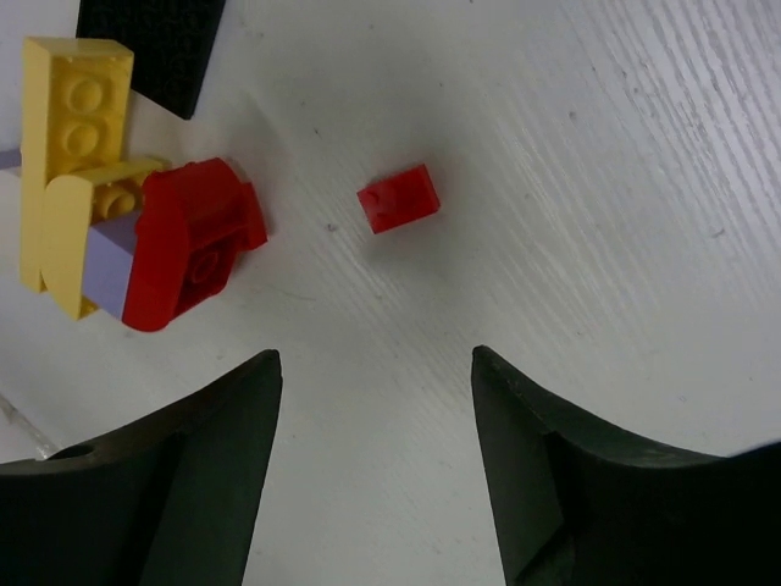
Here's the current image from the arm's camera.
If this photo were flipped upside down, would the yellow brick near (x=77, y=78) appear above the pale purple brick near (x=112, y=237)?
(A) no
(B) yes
A
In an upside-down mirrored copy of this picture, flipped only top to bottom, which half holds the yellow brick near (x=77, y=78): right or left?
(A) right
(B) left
B
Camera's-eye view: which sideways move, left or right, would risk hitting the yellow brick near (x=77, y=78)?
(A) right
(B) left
B
